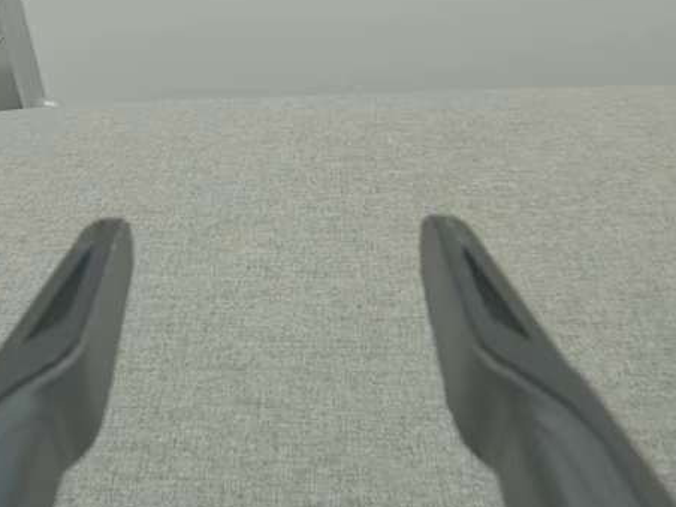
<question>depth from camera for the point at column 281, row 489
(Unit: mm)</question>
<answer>~231 millimetres</answer>
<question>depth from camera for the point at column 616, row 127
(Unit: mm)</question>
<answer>~408 millimetres</answer>
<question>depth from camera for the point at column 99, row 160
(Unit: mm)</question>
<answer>~393 millimetres</answer>
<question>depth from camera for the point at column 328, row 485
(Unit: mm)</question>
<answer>~232 millimetres</answer>
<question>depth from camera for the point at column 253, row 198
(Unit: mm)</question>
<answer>~353 millimetres</answer>
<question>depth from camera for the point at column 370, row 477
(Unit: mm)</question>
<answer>~234 millimetres</answer>
